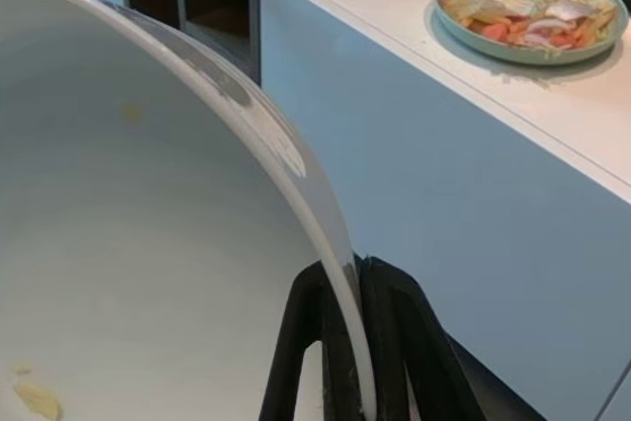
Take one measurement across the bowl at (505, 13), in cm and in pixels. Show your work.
Real span ~ 19.6 cm
Edge pixels: (434, 13), (628, 13)
Span in the image = 628 - 434 = 194 px
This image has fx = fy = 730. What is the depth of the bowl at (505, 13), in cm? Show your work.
Distance = focal length * real span / span in the image = 730 * 19.6 / 194 = 73.8 cm
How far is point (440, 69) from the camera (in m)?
0.69
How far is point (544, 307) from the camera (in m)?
0.71
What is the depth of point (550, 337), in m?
0.72
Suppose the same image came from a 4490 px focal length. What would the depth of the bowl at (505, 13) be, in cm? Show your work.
Distance = focal length * real span / span in the image = 4490 * 19.6 / 194 = 453.6 cm
